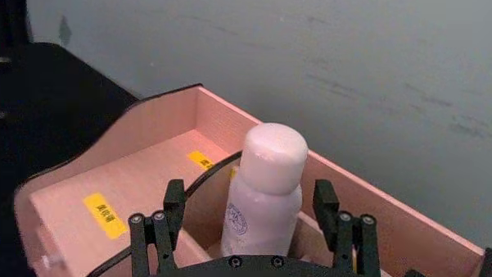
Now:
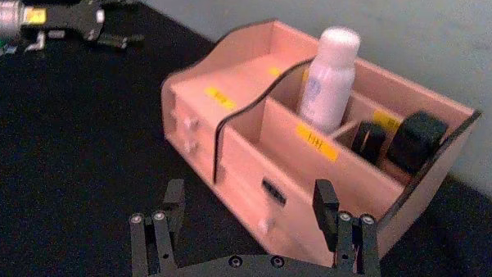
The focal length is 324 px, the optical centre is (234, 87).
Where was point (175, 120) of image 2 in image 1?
[45, 239]
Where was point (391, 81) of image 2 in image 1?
[356, 187]
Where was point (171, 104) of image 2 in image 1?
[35, 219]
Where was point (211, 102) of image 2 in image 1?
[89, 224]
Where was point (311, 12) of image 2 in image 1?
[250, 71]
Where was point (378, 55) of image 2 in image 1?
[335, 130]
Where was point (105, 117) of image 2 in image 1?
out of view
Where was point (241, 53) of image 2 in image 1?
[153, 132]
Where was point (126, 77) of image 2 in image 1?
[4, 156]
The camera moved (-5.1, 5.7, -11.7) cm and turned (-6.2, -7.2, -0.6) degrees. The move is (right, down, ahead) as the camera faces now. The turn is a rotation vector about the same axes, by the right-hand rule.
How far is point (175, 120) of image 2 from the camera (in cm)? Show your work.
Same point in image 1: (45, 239)
Lens distortion: small
Corrected for the turn = (45, 239) rotated by (6.2, 7.2, 0.6) degrees = (101, 189)
Shift in x = 101 - 175 = -74 px
Pixels from centre = 101 - 234 = -133 px
Depth = (focal length * move right - pixels from centre * move ahead) / shift = (324 * (-5.1) - (-133) * (-11.7)) / (-74) = (-1652.4 - 1556.1) / (-74) = -3208.5 / (-74) = 43.4 cm
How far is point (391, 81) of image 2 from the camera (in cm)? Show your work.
Same point in image 1: (356, 187)
Lens distortion: small
Corrected for the turn = (356, 187) rotated by (6.2, 7.2, 0.6) degrees = (400, 156)
Shift in y = 156 - 81 = 75 px
Pixels from centre = 156 - 87 = 69 px
Depth = (focal length * move down - pixels from centre * move ahead) / shift = (324 * 5.7 - 69 * (-11.7)) / 75 = (1846.8 - (-807.3)) / 75 = 2654.1 / 75 = 35.4 cm
